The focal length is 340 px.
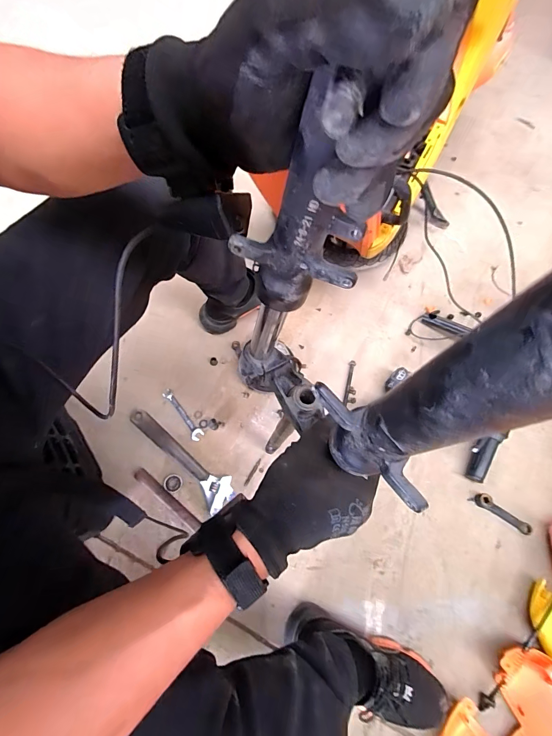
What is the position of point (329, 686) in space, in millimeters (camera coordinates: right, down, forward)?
(66, 393, 420)

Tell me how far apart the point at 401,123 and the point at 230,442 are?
2.141 ft

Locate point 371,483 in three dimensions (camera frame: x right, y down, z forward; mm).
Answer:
(74, 89, 262)

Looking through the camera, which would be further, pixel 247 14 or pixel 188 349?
pixel 188 349

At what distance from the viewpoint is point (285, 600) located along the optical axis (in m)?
0.615

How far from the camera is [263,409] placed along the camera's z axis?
0.752 meters

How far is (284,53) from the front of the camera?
0.393ft

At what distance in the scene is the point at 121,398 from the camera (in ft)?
2.353

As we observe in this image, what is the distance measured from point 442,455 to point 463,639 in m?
0.334

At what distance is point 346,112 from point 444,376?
0.331 feet

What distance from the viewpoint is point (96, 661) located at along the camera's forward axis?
196mm

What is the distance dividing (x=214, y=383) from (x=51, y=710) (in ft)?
1.966

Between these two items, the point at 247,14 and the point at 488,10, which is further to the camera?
the point at 488,10

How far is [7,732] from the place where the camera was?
0.174 m

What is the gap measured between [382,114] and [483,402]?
12.0 cm

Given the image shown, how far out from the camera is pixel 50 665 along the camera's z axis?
0.195 metres

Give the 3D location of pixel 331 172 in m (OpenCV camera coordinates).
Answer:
(0.026, -0.091, 0.158)

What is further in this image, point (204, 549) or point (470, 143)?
point (470, 143)

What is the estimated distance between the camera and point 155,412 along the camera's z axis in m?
0.721

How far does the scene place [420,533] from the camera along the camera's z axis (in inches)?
27.17

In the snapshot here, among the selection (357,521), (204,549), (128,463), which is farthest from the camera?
(128,463)

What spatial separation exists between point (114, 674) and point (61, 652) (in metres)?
0.034

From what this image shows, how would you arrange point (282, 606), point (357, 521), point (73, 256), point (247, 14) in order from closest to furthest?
point (247, 14) < point (357, 521) < point (73, 256) < point (282, 606)
